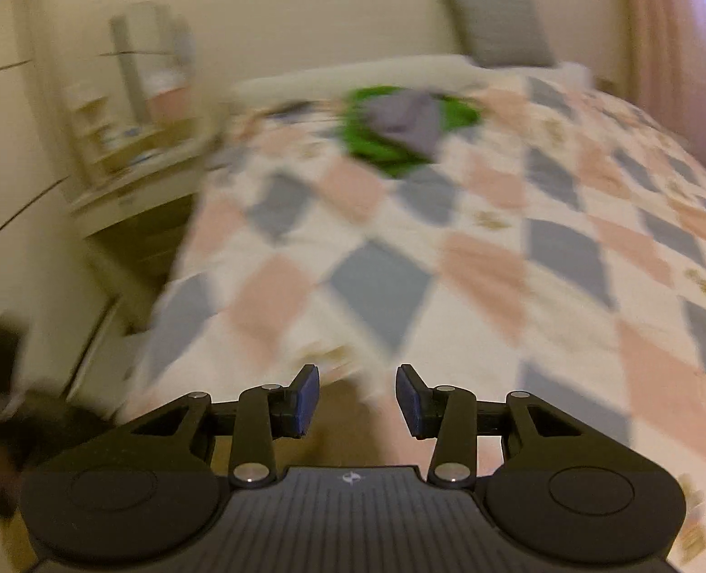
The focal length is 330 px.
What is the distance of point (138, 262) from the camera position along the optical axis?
131.7 centimetres

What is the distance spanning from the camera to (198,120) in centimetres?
105.2

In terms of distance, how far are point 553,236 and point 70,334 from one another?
159.3 cm

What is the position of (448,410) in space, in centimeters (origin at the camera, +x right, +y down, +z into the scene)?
(2.6, 3.3, 8.4)

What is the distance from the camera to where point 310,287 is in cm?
39.9

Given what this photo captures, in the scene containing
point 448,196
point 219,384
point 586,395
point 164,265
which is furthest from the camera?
point 164,265

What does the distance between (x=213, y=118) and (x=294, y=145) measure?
2.236 ft

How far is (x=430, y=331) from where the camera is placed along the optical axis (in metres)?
0.331

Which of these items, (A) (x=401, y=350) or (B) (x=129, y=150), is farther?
(B) (x=129, y=150)

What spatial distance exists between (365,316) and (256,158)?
0.448 metres

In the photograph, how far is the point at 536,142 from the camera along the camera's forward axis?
559 mm

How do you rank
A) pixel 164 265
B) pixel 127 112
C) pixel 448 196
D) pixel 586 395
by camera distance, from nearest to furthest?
pixel 586 395 < pixel 448 196 < pixel 127 112 < pixel 164 265

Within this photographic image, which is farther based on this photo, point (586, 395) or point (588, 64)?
point (588, 64)

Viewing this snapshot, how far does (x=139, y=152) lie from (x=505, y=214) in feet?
4.231

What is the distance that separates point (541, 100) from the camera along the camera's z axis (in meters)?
0.570

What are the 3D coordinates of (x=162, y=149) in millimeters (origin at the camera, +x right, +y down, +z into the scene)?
(-701, -506, 1027)

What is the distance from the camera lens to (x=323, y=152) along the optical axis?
0.581 m

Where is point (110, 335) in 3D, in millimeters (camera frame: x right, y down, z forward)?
(-1103, 224, 1230)

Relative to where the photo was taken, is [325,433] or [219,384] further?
[219,384]

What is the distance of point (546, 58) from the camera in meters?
0.901

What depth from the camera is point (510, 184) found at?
0.525 meters

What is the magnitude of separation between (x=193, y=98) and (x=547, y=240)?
121.2cm

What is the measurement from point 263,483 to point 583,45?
1.814 m
